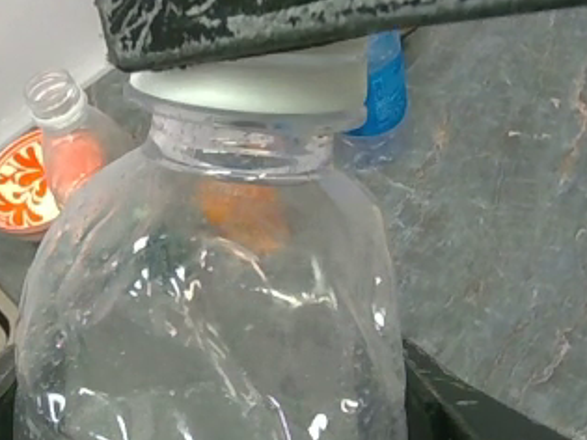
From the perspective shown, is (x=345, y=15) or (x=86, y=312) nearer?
(x=345, y=15)

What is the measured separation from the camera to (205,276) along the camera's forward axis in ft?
0.291

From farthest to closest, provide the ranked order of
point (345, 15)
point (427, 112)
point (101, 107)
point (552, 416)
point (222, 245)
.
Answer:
point (101, 107)
point (427, 112)
point (552, 416)
point (222, 245)
point (345, 15)

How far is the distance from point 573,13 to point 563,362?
0.351 m

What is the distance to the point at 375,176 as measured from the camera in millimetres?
610

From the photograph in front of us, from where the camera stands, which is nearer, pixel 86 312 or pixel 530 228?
pixel 86 312

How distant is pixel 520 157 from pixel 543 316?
14.4 cm

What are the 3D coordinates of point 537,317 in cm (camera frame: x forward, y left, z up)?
(50.7, -16.4, -6.7)

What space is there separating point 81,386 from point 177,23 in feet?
0.148

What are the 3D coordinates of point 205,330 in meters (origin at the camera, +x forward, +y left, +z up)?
(0.087, 0.011, -0.013)

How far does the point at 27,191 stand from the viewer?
639mm

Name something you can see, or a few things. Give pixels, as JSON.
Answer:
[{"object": "clear bottle", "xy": [209, 416]}]

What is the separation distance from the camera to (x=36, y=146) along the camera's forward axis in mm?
639

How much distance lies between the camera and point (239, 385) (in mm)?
85

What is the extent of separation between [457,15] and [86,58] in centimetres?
76.6

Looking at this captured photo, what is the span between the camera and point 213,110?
0.284 feet

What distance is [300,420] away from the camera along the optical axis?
8.6cm

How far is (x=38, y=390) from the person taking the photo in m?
0.093
